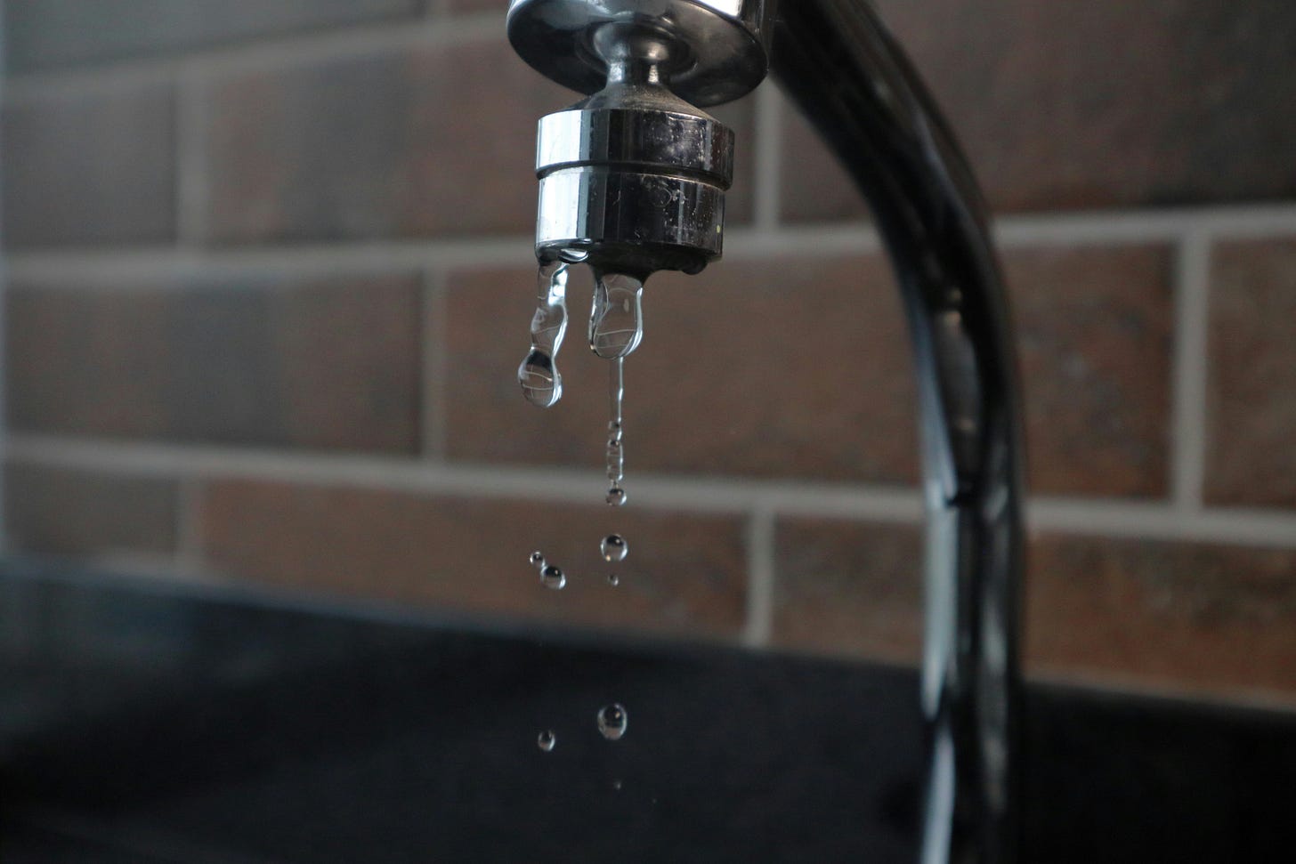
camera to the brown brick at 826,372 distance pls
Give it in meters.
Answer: 0.485 meters
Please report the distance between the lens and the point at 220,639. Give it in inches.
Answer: 22.2 inches
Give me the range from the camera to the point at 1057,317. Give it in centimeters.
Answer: 45.7 centimeters
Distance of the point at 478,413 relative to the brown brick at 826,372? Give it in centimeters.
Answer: 12.3 centimeters
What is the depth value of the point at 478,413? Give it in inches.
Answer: 21.2 inches
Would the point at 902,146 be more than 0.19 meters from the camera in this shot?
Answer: yes
